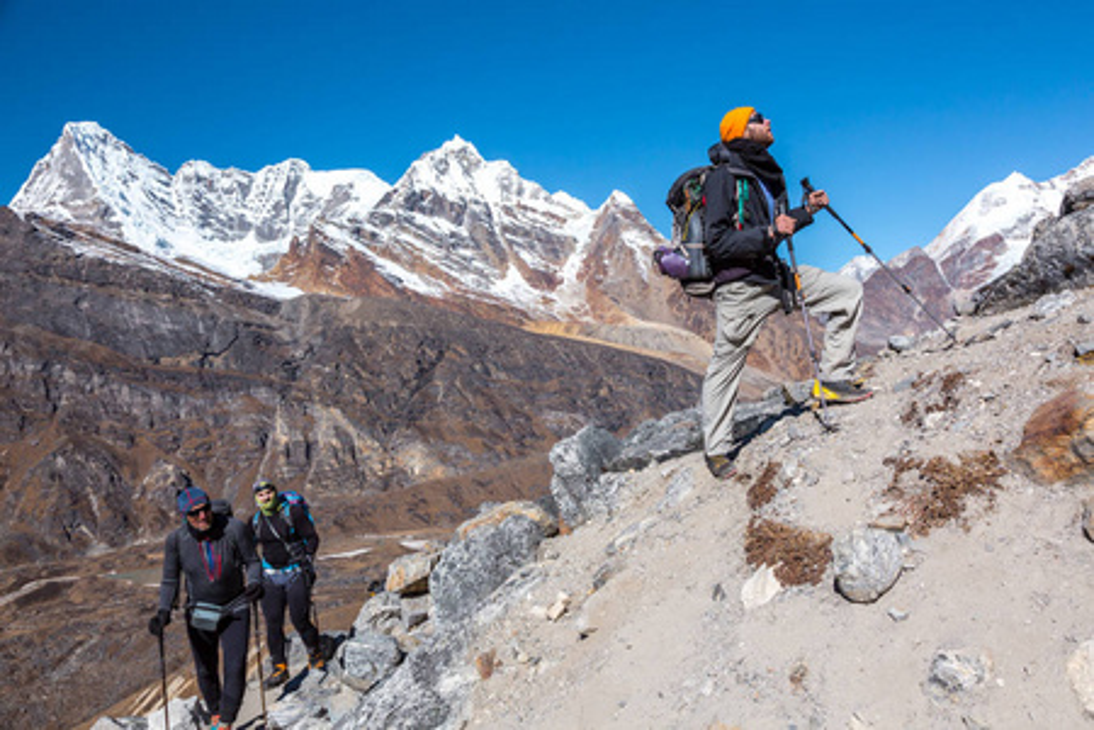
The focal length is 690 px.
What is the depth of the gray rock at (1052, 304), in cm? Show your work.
Edge pixels: (1029, 314), (1076, 295)
Actual size: about 40.7 cm
Size in pixels = sqrt((1076 - 1029)^2 + (314 - 295)^2) = 51 px
Depth = focal length * actual size / size in pixels = 690 * 40.7 / 51 = 550.6 cm
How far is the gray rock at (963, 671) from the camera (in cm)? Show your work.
Edge pixels: (928, 671), (990, 671)
Actual size: about 22.9 cm
Size in pixels = 990 - 928 = 62 px
Depth = focal length * actual size / size in pixels = 690 * 22.9 / 62 = 254.9 cm
